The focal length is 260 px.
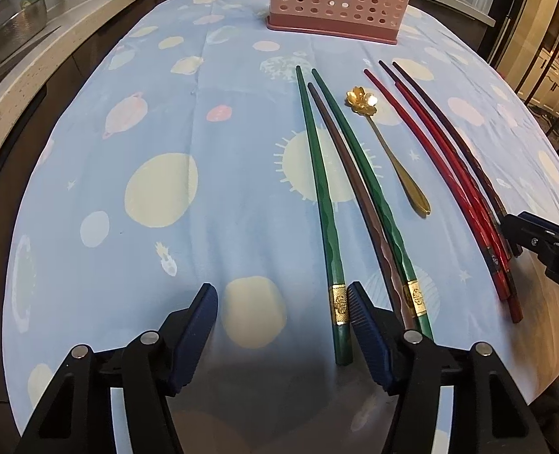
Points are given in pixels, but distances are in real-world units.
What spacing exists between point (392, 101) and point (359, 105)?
0.138 feet

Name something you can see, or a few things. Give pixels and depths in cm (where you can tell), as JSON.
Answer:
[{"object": "gold flower spoon", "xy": [388, 152], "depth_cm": 16.9}, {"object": "steel pot", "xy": [19, 30]}]

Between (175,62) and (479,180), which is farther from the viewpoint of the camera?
(175,62)

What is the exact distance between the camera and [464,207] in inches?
5.87

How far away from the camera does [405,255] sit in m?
0.133

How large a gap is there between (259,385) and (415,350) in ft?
0.236

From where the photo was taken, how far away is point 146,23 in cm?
29.3

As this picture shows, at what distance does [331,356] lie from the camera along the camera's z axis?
0.363ft

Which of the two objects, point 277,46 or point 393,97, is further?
point 277,46

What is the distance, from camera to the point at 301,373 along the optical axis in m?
0.107

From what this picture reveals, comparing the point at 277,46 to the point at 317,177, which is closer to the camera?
the point at 317,177

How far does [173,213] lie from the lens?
140mm

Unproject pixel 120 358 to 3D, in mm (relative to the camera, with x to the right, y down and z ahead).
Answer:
(-54, 46, 68)

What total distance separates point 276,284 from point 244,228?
0.115 feet

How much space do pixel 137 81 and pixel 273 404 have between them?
287 mm

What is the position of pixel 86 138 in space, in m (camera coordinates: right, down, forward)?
(-0.168, -0.076, 0.168)

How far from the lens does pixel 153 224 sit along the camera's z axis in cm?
13.7

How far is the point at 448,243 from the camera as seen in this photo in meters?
0.139
